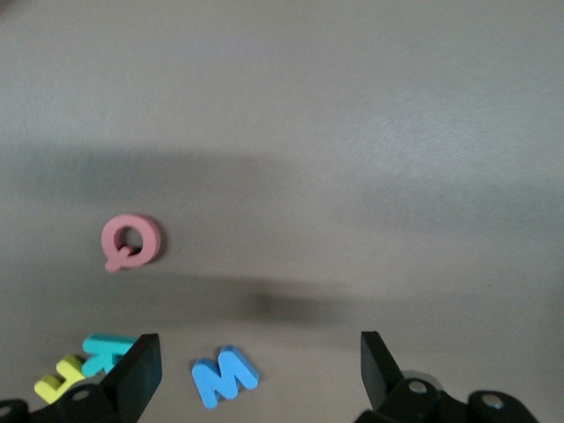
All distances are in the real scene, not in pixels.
The distance of point (230, 224) from point (294, 223) is about 3.9 cm.
By my estimate, point (294, 223) is 21.0 cm from the camera.
Measured from the camera, point (97, 330) is 21.7 cm away.
In camera coordinates, point (204, 402) has a depth of 21.9 cm.
